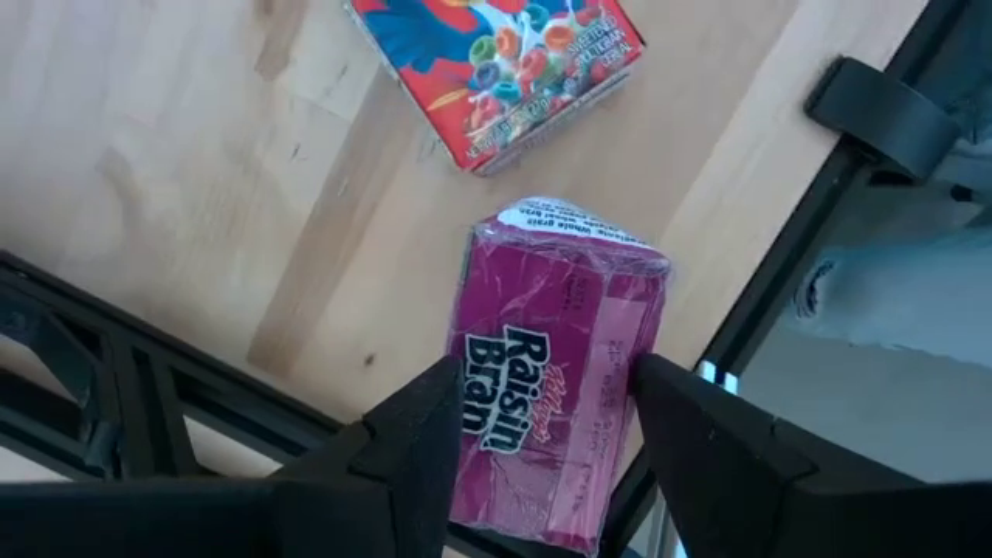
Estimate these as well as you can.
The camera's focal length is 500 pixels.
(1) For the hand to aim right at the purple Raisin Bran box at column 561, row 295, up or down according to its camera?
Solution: up
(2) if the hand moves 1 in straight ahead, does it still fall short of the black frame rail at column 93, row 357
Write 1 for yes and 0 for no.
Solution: 1
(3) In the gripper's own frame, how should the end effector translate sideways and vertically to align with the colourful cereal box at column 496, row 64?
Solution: left 0.5 in, then up 2.7 in
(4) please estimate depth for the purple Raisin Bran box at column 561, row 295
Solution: approx. 4.0 in
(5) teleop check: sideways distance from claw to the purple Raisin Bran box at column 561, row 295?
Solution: right 0.1 in
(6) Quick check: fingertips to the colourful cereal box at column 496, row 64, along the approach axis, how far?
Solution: approx. 3.4 in
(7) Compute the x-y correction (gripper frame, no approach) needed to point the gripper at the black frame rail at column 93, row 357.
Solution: left 7.1 in, then down 1.7 in
